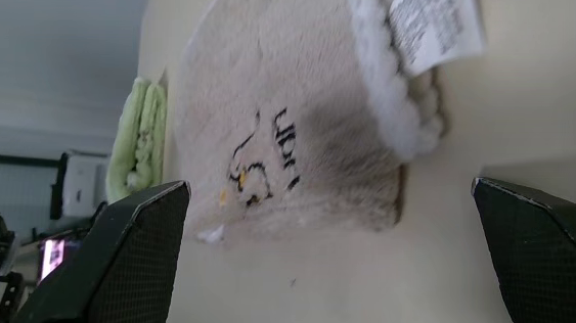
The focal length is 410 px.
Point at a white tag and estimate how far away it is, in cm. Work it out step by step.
Location: (436, 17)
Edges: (397, 32), (479, 6)
Size in the image = √((479 - 397)² + (32 - 6)²) = 86 px
Actual size ≈ 2.2 cm
Distance = focal length · actual size / size in the image = 410 · 2.2 / 86 = 10.5 cm
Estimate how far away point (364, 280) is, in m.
0.129
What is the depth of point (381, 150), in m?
0.116
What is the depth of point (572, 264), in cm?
6.5
